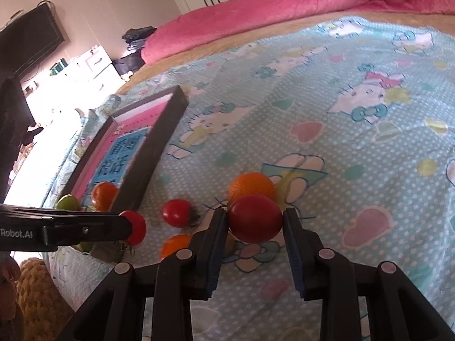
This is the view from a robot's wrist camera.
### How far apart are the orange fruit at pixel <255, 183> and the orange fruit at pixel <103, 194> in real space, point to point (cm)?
19.2 centimetres

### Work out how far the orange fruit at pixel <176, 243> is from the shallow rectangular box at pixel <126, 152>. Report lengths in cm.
24.1 centimetres

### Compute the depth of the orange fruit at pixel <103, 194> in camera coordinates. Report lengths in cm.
20.6 centimetres

